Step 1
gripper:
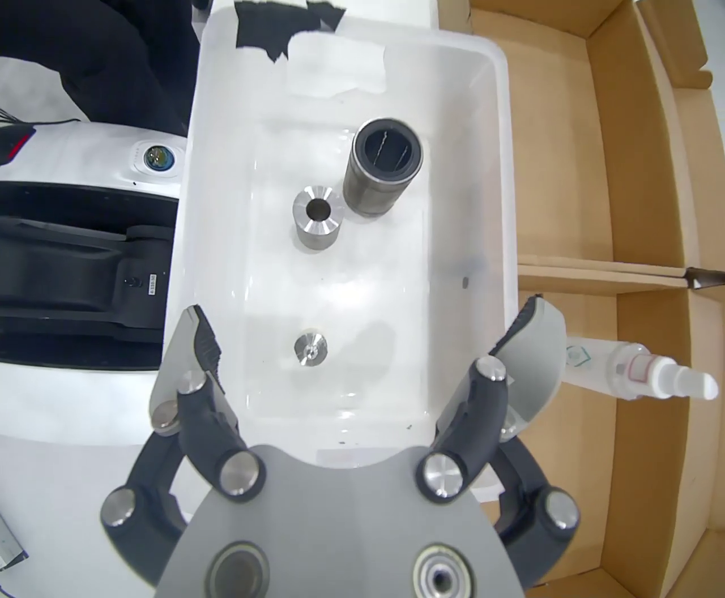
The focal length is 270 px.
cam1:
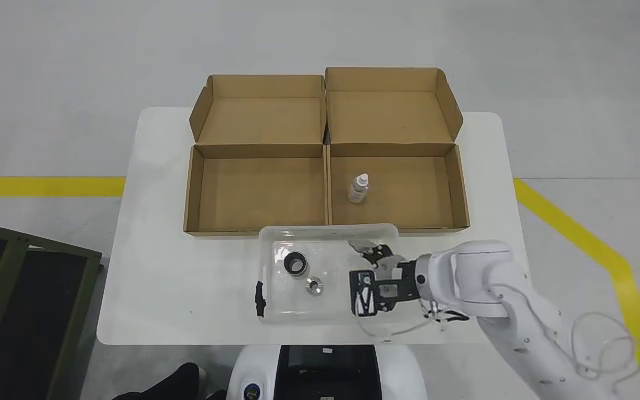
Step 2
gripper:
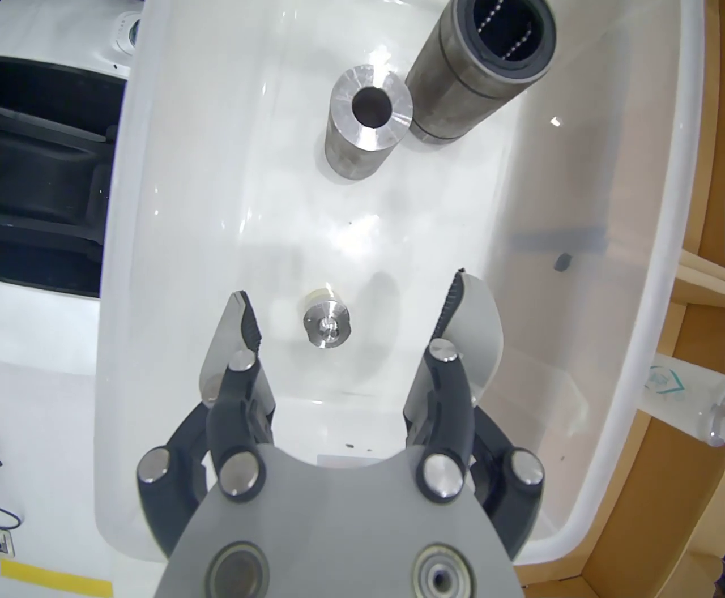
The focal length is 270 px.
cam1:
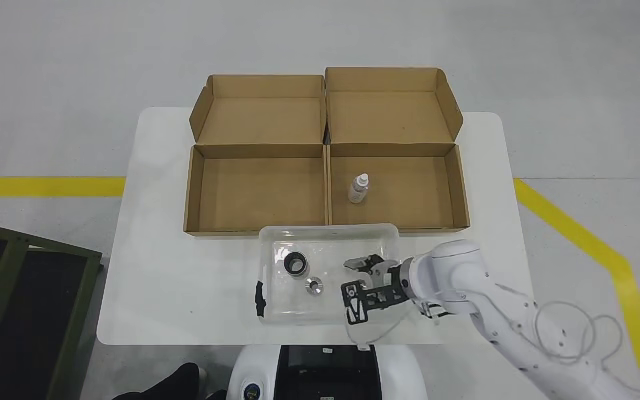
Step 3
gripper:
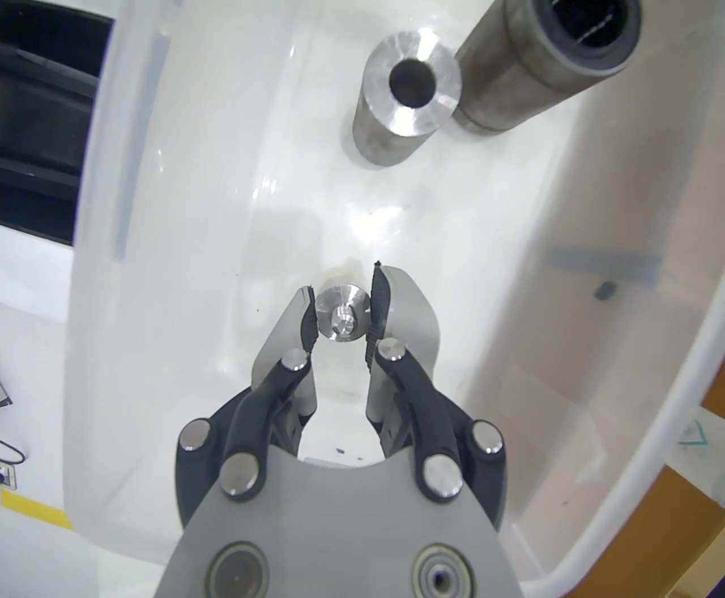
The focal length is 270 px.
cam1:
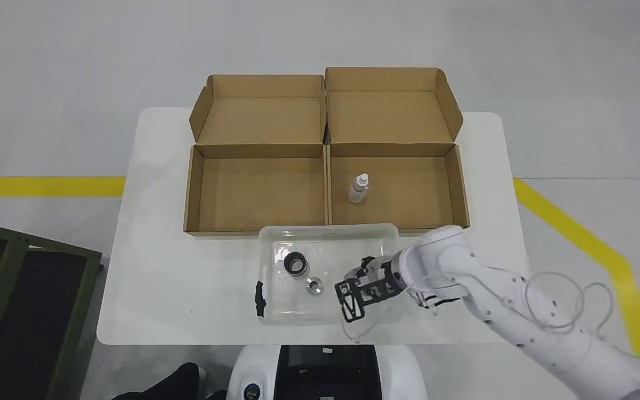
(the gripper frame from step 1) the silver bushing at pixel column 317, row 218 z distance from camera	20.8 cm
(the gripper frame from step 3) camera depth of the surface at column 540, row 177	15.7 cm
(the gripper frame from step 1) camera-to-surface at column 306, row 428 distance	23.4 cm
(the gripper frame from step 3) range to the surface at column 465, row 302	17.2 cm
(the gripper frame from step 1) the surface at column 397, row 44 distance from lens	16.8 cm
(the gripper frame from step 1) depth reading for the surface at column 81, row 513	42.1 cm
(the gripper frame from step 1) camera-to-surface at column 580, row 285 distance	22.9 cm
